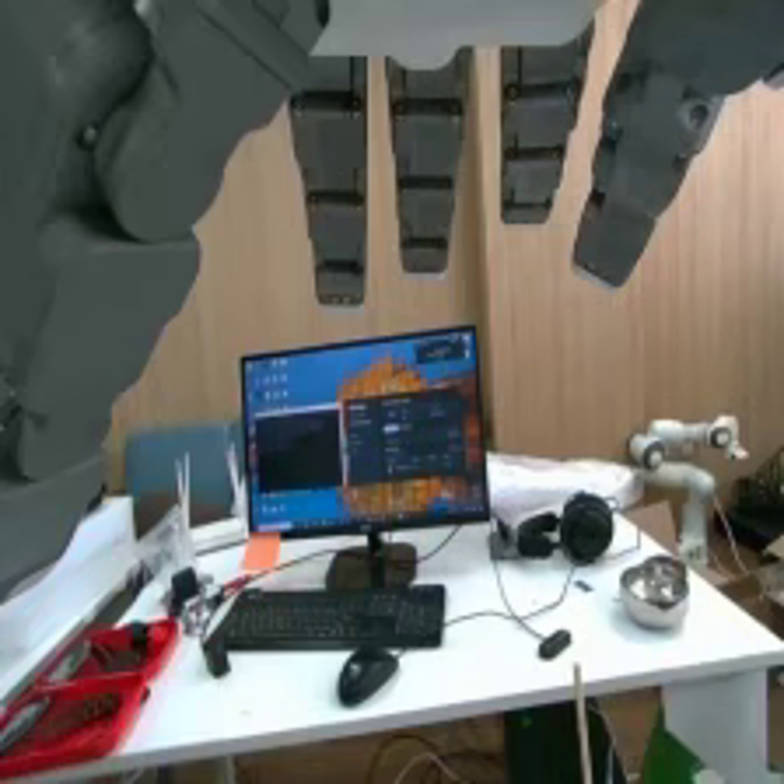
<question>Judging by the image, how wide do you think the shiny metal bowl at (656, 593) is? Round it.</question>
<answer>4 in</answer>
